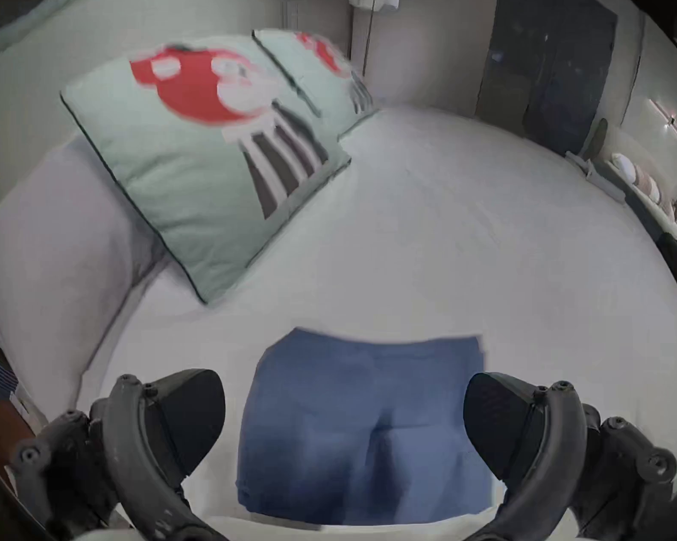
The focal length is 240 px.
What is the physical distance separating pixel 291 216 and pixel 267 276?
0.393 ft

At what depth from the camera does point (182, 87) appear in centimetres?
21.5

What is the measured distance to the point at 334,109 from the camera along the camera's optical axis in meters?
0.58

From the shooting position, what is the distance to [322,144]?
0.38 metres

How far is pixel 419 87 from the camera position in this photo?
1872 millimetres

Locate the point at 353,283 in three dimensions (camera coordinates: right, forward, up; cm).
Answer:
(1.9, 30.5, -1.6)

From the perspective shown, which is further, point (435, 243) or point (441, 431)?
point (435, 243)

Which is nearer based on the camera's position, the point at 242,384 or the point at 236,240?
the point at 242,384

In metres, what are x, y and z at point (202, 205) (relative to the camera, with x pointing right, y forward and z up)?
(-0.160, 0.250, 0.074)

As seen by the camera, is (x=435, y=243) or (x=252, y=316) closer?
(x=252, y=316)

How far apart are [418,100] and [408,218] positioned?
2.38m

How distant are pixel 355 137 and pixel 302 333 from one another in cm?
57.5

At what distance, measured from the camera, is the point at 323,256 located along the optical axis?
332mm

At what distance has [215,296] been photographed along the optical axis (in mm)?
278

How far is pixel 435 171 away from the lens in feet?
1.65

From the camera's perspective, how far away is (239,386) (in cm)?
22.1

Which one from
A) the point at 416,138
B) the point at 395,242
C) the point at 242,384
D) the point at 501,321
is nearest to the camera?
the point at 242,384

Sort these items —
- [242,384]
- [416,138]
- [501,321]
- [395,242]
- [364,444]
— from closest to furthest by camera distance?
[364,444], [242,384], [501,321], [395,242], [416,138]

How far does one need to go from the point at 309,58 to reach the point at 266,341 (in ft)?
2.36

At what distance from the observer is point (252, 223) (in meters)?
0.29

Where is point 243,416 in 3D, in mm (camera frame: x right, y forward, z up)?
(-94, 200, -144)

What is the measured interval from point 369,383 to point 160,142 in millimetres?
356

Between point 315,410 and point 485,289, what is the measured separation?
0.876 ft
